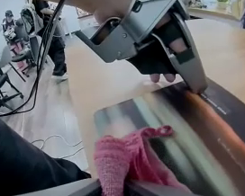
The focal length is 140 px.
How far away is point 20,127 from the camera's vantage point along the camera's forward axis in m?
1.292

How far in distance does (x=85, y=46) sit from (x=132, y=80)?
0.304 metres

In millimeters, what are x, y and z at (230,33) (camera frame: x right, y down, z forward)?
(414, -256, 429)

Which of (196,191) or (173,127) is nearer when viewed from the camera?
(196,191)

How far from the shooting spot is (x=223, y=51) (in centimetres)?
29.8

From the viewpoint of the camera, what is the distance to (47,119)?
1327 mm

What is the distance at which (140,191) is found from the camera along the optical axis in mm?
76

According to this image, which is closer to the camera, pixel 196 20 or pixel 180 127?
pixel 180 127

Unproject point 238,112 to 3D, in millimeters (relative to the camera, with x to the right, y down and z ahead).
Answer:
(150, 16, 146)

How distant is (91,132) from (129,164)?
7.4 cm

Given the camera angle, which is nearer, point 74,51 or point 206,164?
point 206,164

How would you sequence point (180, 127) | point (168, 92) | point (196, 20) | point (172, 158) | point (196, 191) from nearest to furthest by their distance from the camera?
point (196, 191), point (172, 158), point (180, 127), point (168, 92), point (196, 20)

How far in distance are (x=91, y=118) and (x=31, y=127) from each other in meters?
1.461

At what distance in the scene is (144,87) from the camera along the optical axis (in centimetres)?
21.5

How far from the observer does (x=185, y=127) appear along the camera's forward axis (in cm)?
14.4

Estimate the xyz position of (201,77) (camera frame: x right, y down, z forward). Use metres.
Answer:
(0.100, -0.027, 0.161)

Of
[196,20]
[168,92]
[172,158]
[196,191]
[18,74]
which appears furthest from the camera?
[18,74]

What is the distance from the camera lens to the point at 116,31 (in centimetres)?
14.7

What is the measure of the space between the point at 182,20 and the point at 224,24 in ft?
2.262

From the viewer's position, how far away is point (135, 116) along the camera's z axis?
16.9 centimetres

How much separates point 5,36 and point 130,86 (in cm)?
373.1

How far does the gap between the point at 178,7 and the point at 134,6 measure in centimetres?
4.0

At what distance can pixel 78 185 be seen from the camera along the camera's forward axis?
0.266 feet
